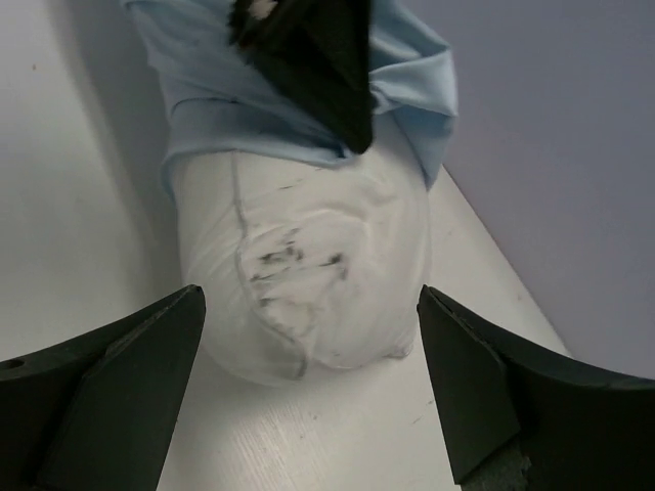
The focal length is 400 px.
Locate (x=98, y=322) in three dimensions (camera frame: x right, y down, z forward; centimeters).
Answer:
(-22.1, 6.9, 38.4)

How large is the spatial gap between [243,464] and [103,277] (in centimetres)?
22.9

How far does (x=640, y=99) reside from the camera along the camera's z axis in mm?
393

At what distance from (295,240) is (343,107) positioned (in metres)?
0.079

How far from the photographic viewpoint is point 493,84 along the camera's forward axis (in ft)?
1.686

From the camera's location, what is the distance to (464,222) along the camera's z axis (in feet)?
1.941

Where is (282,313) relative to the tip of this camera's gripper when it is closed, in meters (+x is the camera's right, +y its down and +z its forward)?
(-0.017, 0.016, 0.062)

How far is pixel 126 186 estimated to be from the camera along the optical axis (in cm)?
45.4

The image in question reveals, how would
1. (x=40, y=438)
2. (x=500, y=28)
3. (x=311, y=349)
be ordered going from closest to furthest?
1. (x=40, y=438)
2. (x=311, y=349)
3. (x=500, y=28)

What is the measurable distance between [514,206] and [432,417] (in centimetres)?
30.2

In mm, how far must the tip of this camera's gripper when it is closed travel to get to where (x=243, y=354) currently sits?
89

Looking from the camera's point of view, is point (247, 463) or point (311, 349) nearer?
point (311, 349)

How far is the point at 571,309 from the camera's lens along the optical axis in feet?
1.729

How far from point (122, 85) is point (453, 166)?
0.477 meters

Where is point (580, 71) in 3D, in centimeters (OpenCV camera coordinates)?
(27.3, -19.5, 42.7)

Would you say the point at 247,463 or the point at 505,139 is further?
the point at 505,139

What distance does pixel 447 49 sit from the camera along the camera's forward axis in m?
0.239

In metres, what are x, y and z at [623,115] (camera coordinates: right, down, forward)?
(0.305, -0.141, 0.408)

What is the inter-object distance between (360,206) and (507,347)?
0.166 meters

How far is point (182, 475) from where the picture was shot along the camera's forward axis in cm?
35.1

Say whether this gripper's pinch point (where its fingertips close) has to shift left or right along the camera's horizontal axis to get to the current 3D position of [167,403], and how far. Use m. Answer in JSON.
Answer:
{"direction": "left", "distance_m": 0.041}

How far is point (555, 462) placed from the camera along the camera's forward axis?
2.53 inches

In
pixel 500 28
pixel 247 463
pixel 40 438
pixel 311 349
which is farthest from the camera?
pixel 500 28

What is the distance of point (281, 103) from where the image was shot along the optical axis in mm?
242

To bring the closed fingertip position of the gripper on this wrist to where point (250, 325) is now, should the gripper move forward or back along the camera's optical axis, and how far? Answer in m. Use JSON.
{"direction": "forward", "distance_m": 0.060}

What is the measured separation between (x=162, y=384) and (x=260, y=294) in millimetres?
98

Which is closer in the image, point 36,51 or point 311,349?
point 311,349
